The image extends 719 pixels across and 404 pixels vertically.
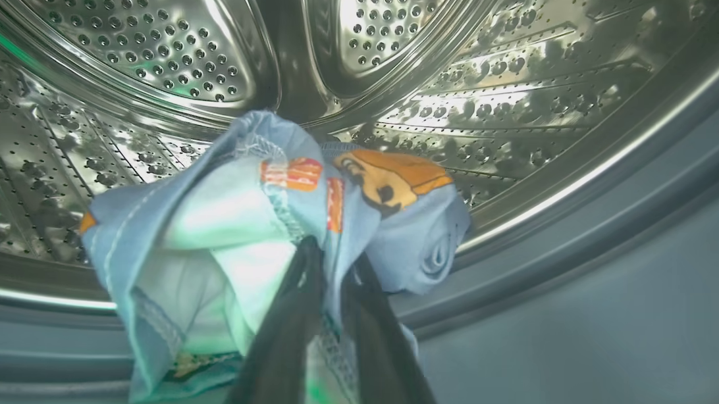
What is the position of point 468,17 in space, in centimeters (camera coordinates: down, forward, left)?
(-17.3, 30.1, -10.2)

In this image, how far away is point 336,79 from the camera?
0.343 metres

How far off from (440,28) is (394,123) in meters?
0.102

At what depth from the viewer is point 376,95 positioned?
35.7cm

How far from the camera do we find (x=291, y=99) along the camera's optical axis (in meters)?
0.344

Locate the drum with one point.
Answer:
(135,41)

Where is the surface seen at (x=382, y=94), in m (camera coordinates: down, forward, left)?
(-0.119, 0.356, -0.025)

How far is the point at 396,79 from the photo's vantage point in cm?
34.8

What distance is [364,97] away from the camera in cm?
35.7

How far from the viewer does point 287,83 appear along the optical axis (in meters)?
0.332

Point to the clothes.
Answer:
[214, 238]

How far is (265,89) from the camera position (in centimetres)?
33.0

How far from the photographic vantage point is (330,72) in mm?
335
